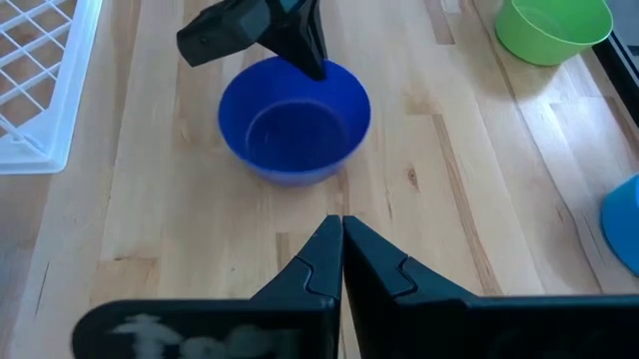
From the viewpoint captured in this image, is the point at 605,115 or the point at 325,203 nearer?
the point at 325,203

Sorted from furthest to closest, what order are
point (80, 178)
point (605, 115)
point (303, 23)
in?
point (605, 115) > point (80, 178) > point (303, 23)

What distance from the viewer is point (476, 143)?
32.3 centimetres

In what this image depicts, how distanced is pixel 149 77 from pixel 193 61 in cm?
14.3

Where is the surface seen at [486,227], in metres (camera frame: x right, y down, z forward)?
(0.150, 0.044, 0.286)

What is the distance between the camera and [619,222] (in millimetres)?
279

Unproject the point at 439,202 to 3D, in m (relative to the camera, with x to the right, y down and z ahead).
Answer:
(0.110, 0.022, 0.291)

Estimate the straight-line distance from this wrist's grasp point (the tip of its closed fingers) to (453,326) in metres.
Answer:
0.07

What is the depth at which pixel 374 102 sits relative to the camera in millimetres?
328

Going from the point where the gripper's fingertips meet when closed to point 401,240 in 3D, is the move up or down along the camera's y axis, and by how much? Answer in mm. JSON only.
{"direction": "down", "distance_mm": 34}

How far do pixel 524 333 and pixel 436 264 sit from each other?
0.824ft

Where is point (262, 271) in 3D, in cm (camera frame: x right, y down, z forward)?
(-4.2, 7.2, 25.0)

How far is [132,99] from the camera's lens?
29.7 cm

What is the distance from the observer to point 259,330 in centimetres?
3.4

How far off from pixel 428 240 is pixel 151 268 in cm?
22.1

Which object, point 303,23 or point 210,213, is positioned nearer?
point 303,23

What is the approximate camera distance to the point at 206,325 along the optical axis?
0.03 m

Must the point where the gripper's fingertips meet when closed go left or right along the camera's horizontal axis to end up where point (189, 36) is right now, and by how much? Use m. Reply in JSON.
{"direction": "left", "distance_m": 0.084}

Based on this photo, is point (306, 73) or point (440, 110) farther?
point (440, 110)

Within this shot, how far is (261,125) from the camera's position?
29.0 centimetres

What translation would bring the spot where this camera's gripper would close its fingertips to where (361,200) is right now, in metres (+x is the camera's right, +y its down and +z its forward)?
(0.028, 0.001, 0.174)

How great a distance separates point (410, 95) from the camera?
0.34 m

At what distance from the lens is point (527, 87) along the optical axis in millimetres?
363

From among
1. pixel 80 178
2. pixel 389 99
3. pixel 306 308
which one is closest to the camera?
pixel 306 308

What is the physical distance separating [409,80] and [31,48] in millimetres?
364

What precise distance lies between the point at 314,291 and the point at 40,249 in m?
0.27
